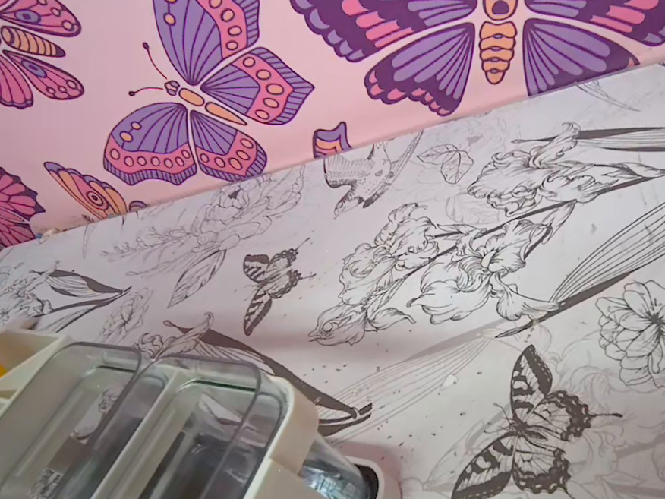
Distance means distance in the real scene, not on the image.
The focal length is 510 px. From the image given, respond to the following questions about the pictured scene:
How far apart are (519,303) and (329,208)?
22.8cm

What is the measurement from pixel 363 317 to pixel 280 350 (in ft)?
0.220

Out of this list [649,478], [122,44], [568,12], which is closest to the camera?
[649,478]

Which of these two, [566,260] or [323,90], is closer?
[566,260]

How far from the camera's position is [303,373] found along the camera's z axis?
36.2cm

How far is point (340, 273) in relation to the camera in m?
0.415

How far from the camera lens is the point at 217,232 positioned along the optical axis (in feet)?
1.846

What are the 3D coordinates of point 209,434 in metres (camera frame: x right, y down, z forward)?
(-0.049, 0.075, 0.235)

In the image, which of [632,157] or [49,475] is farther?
[632,157]

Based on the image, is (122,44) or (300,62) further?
(122,44)

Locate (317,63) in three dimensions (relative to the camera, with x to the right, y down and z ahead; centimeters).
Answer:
(-0.8, -16.7, 52.9)

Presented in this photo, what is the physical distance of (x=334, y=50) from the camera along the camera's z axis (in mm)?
515

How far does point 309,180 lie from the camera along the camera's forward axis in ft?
1.772

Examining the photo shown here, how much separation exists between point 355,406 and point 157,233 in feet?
1.252

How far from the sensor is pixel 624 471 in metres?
0.206

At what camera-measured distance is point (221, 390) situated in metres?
0.227

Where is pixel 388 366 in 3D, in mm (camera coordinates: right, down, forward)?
(37, 70, 325)

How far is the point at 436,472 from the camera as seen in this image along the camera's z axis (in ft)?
0.851

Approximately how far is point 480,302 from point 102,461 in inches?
8.26

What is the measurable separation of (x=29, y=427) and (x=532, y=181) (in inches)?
12.90

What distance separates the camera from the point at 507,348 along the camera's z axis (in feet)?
0.932

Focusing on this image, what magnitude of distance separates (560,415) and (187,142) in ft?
1.730

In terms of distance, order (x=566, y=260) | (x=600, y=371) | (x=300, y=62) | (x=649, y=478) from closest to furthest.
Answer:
(x=649, y=478)
(x=600, y=371)
(x=566, y=260)
(x=300, y=62)
